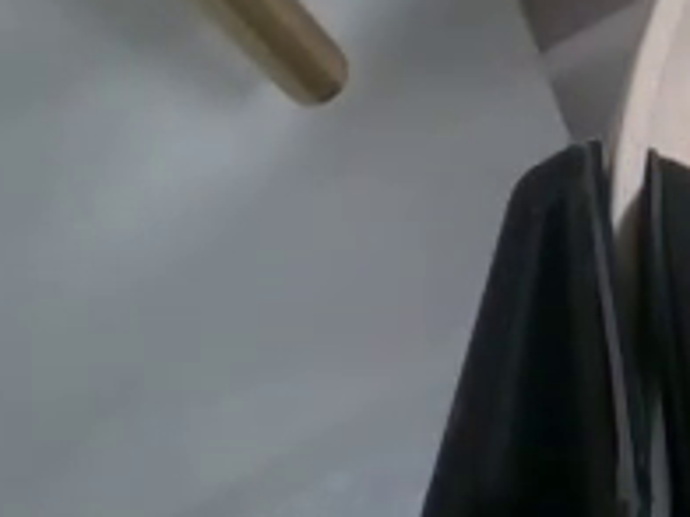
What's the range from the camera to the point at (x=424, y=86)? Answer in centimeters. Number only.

28.5

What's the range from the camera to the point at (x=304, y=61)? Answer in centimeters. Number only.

18.9

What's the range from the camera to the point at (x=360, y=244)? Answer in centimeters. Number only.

36.9

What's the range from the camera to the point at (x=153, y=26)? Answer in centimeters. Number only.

21.6

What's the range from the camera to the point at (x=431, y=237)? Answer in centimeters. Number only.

39.3

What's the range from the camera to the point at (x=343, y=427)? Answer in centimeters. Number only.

62.0

